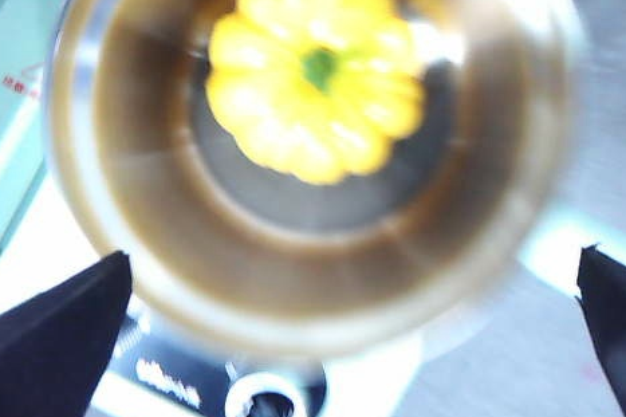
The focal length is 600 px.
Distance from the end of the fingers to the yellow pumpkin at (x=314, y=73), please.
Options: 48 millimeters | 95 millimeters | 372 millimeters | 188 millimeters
95 millimeters
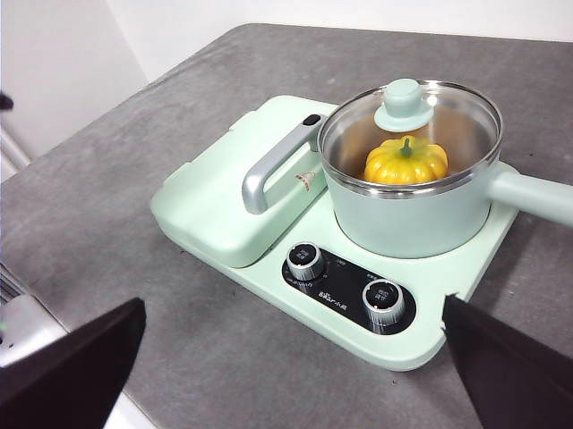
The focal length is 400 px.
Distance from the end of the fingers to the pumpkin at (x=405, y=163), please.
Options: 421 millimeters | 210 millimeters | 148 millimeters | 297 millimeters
297 millimeters
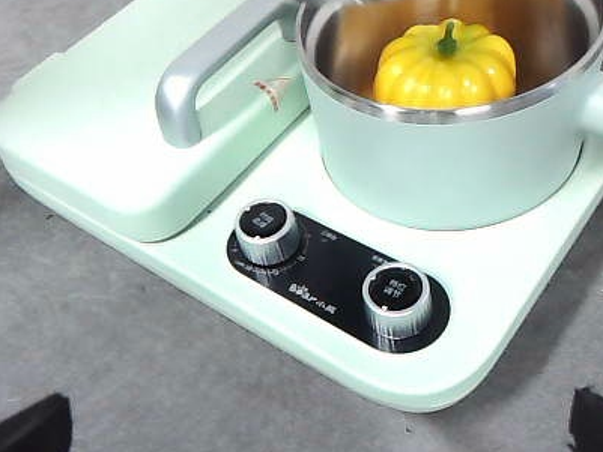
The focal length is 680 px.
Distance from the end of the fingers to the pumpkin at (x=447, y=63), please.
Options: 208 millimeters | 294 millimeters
294 millimeters
